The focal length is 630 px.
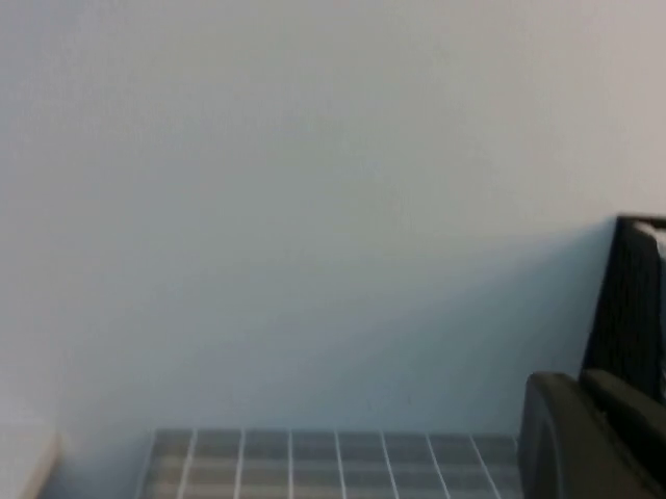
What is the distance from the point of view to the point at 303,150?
0.59 m

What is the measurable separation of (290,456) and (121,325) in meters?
0.21

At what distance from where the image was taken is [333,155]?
0.59m

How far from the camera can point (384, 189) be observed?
606 mm

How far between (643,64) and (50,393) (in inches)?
25.80

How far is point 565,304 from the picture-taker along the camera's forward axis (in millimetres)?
664

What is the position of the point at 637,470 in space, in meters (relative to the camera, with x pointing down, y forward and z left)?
(0.026, 0.078, -0.038)

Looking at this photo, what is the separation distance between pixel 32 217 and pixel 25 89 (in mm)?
114

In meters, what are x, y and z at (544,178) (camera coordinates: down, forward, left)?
(-0.078, 0.617, -0.211)

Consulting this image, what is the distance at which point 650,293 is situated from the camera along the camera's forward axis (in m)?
0.55

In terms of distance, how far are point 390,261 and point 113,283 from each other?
0.890 ft

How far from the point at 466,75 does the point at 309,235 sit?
209 millimetres

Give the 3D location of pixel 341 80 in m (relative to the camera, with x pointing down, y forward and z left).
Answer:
(-0.160, 0.569, -0.012)

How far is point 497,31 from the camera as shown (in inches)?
22.47

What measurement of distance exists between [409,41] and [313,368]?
1.111 feet

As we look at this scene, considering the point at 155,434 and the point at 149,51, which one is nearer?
the point at 149,51

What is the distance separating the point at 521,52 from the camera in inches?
22.75

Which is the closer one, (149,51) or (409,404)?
(149,51)

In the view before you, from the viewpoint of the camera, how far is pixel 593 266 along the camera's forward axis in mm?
653

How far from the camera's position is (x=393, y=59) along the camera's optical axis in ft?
1.86
